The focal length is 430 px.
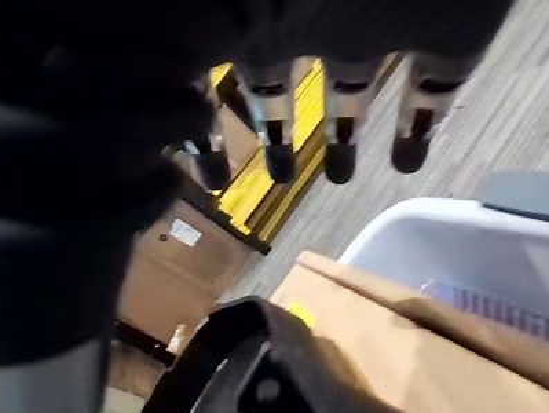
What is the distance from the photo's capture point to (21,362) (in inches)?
2.46

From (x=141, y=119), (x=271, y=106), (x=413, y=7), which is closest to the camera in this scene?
(x=141, y=119)

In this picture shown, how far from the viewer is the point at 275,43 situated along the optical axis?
0.297ft

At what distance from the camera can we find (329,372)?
8.9 centimetres

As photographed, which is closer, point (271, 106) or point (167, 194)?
point (167, 194)

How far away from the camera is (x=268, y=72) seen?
0.13 m

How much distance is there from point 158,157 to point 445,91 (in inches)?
3.91

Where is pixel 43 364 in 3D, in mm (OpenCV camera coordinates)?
(-35, 24, 65)

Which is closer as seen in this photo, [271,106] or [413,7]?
[413,7]

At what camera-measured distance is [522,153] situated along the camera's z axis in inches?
34.50

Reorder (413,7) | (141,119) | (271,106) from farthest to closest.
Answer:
(271,106), (413,7), (141,119)

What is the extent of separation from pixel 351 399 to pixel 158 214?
49mm

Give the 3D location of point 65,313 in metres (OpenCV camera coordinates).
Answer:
(-0.031, 0.016, 0.063)

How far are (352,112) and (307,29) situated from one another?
0.07m

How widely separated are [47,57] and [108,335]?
4.5 cm

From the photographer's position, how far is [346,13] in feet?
0.27

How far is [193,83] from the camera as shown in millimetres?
66

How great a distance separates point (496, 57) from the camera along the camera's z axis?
3.694 feet

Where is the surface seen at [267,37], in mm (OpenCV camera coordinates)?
(-1, -30, 80)

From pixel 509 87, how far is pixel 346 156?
1007mm

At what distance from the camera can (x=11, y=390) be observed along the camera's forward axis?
0.06 m

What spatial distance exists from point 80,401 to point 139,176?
4.1 cm
